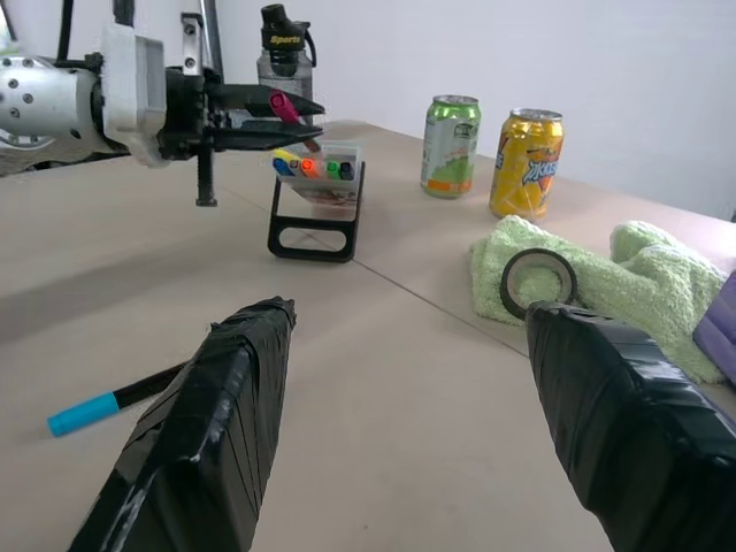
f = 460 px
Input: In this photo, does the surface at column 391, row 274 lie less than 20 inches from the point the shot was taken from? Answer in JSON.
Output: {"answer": true}
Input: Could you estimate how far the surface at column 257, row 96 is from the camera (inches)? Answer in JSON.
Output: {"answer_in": 11.5}
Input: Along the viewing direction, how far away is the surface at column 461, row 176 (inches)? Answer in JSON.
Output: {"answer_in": 20.2}
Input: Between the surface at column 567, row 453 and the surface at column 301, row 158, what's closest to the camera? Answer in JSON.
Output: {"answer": "surface at column 567, row 453"}
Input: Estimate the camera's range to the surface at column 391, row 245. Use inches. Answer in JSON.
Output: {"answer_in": 16.7}
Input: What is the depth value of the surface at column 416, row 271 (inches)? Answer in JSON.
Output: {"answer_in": 15.1}
